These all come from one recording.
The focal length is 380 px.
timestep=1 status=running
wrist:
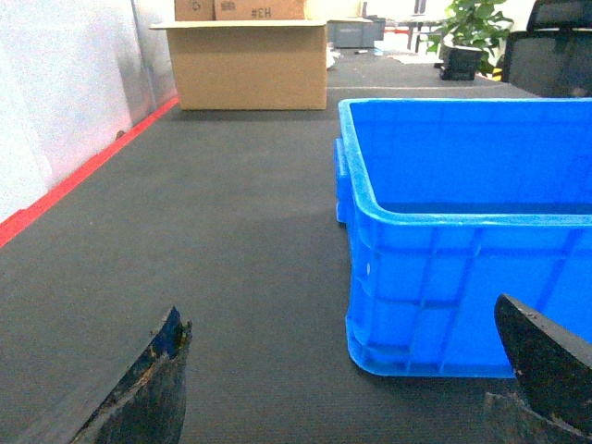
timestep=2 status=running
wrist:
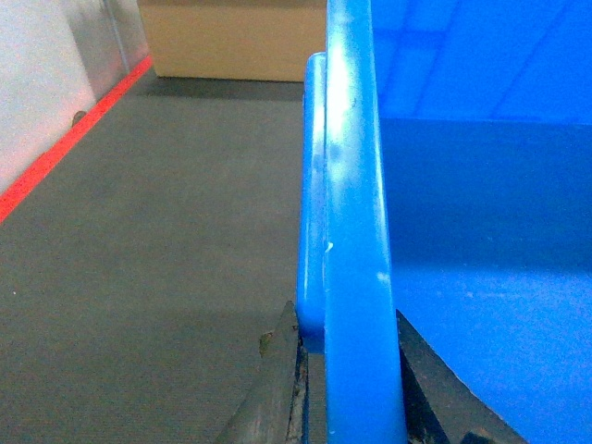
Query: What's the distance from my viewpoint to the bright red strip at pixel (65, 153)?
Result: 0.730 meters
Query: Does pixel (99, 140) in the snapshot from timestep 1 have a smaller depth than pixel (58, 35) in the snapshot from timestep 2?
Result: no
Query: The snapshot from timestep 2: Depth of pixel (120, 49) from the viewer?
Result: 0.983 meters
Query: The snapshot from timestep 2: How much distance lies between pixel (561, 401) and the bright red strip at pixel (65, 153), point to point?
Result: 0.844 meters
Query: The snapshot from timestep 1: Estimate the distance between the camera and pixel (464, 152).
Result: 0.543 meters
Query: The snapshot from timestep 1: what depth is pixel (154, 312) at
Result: 0.405 meters
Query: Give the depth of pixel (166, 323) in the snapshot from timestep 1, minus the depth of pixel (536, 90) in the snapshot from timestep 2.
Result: -0.190 meters
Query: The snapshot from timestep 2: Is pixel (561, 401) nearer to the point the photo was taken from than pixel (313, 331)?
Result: no
